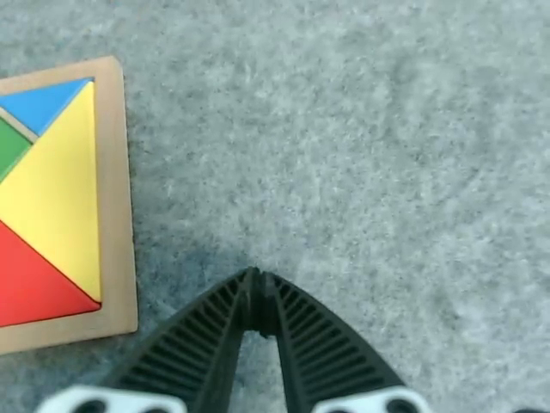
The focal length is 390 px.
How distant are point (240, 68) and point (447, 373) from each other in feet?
0.480

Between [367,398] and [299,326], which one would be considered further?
[299,326]

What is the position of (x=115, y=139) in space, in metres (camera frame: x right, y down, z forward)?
(-0.070, -0.028, 0.161)

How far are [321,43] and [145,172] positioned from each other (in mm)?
95

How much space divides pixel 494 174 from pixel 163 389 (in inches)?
5.31

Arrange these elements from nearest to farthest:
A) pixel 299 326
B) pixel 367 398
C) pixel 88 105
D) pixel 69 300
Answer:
pixel 367 398, pixel 299 326, pixel 69 300, pixel 88 105

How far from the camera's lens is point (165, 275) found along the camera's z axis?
0.499 ft

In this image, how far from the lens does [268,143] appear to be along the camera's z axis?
0.531 ft

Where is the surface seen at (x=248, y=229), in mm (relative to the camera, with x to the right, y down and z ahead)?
(-14, 9, 153)

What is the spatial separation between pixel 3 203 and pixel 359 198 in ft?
0.470

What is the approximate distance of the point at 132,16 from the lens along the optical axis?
188 mm

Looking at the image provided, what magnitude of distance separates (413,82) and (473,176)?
0.047m

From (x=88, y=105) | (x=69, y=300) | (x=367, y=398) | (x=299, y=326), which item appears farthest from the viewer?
(x=88, y=105)

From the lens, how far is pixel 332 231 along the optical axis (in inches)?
5.89

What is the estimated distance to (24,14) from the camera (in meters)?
0.196

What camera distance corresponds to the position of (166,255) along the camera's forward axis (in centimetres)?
15.4

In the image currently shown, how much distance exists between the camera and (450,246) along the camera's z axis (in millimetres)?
143

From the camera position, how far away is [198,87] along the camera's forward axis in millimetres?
173

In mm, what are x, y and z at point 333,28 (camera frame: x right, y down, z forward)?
(21, -80, 174)

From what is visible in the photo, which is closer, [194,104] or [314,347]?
[314,347]

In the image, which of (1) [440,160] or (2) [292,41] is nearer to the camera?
(1) [440,160]

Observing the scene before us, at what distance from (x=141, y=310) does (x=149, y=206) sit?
0.041m

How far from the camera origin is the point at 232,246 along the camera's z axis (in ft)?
0.499
